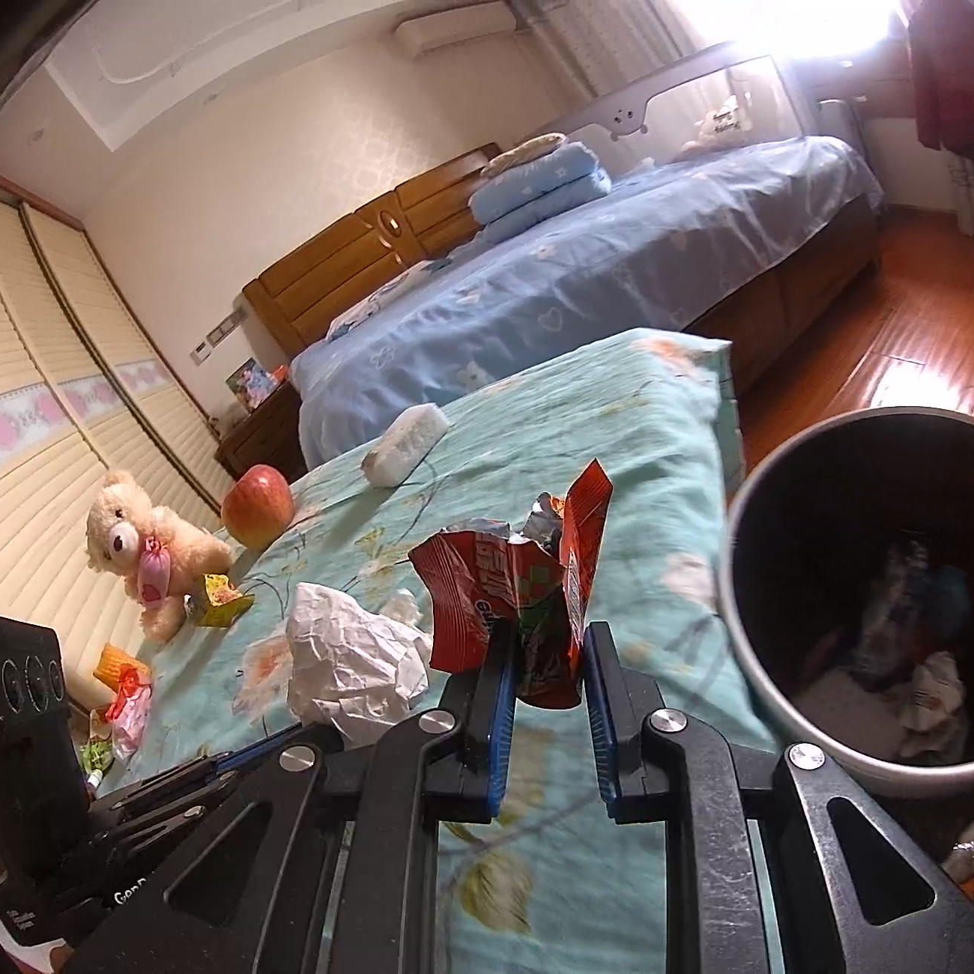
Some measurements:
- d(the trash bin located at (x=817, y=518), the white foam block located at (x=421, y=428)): 314 mm
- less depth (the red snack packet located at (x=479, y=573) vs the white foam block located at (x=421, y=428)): the red snack packet
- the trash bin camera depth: 233 mm
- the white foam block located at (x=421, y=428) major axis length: 89 mm
